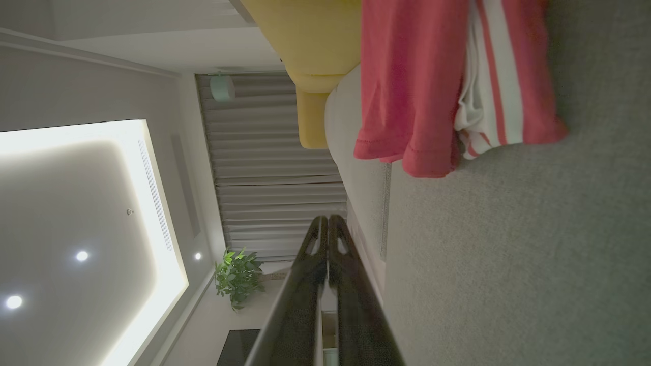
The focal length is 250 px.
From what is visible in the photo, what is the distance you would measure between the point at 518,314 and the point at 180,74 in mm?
4107

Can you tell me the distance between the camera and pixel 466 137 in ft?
0.548

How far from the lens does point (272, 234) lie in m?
4.197

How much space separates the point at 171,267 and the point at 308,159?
7.760 feet

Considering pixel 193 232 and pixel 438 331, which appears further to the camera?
pixel 193 232

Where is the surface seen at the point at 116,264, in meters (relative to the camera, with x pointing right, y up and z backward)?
(-2.099, -0.610, -2.444)

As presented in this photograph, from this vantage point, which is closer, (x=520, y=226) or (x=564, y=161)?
(x=564, y=161)

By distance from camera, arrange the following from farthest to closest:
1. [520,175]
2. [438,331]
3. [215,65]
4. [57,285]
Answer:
[215,65] > [57,285] > [438,331] > [520,175]

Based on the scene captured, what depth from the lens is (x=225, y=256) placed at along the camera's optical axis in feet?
11.830

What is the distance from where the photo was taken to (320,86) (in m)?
1.843

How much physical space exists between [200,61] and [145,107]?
83.7 centimetres

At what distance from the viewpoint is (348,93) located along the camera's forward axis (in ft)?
3.063

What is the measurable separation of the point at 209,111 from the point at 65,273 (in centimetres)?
246.1

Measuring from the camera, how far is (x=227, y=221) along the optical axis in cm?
408.4

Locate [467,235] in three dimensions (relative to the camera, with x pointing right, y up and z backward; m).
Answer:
(0.104, -0.024, -0.184)

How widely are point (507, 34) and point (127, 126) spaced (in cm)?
323.1

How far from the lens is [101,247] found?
7.496 ft

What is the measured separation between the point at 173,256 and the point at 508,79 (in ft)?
12.328

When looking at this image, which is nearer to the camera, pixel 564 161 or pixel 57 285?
pixel 564 161

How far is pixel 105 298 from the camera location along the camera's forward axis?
7.496 ft

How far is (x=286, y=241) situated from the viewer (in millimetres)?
4249

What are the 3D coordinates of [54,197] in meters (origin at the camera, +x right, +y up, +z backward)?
(-2.113, 0.044, -1.856)

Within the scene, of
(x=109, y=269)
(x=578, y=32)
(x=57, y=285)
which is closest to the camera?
(x=578, y=32)
